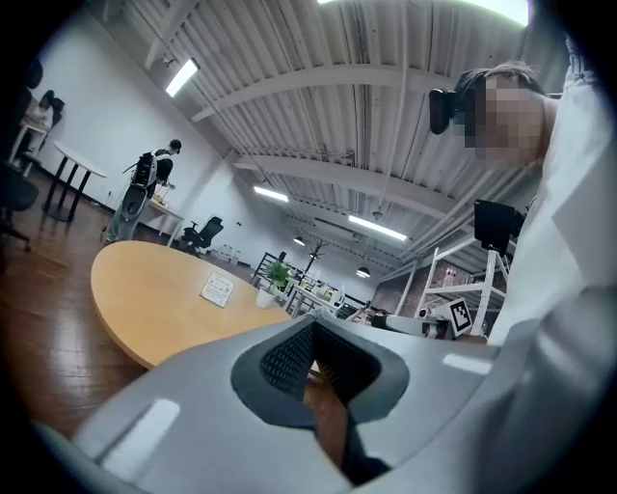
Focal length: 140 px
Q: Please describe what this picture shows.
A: A wide-angle view from a gripper shows a large room with a wooden table, a potted plant, office furniture and several people beneath a corrugated ceiling with bright lights.
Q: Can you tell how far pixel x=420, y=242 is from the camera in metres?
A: 3.25
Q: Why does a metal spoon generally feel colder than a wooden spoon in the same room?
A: Metal conducts heat away from the hand more quickly than wood does.
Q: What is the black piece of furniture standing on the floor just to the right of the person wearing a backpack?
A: An office chair
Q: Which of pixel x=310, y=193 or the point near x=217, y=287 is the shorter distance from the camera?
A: point near x=217, y=287
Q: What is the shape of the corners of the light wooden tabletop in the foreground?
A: Rounded
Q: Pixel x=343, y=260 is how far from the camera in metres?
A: 5.32
